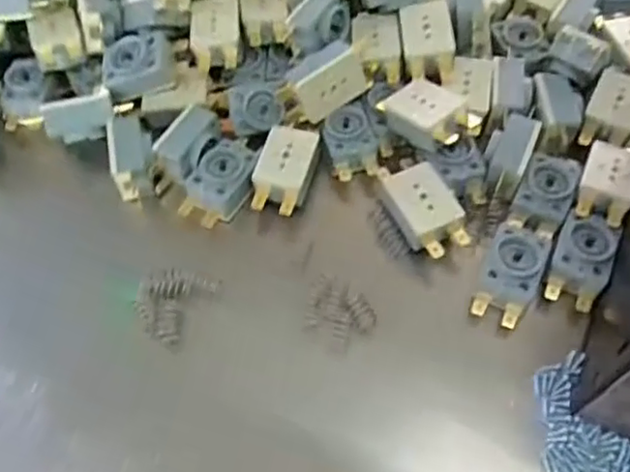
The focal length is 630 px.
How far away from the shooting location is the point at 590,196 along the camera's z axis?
0.312 meters

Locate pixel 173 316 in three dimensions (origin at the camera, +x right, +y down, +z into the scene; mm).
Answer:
(-67, 39, 301)

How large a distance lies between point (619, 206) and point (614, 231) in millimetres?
14

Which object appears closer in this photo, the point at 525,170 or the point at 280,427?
the point at 525,170

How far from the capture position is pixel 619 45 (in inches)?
14.12

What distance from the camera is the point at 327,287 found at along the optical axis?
0.310 m

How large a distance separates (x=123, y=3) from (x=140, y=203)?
124mm

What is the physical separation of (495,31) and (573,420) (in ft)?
0.740

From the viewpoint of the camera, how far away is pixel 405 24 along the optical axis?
0.349 metres

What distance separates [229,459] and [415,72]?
28.8 cm

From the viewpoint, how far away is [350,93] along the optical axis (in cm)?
34.2

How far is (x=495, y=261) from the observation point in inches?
11.70

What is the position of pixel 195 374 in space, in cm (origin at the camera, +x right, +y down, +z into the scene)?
(-8.6, 9.9, 45.2)

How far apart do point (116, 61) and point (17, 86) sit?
6.8cm

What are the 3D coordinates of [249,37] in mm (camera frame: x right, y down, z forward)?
(-38, -114, 362)

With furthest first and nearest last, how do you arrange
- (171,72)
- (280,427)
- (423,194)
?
(280,427) → (171,72) → (423,194)

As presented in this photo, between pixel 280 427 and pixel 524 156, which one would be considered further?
pixel 280 427

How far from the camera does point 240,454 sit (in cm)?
44.1

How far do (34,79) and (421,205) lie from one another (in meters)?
0.240

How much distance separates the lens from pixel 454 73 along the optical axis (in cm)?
34.8

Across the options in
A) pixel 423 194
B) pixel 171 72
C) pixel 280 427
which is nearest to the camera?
pixel 423 194

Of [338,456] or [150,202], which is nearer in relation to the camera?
[150,202]

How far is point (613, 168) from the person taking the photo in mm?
317
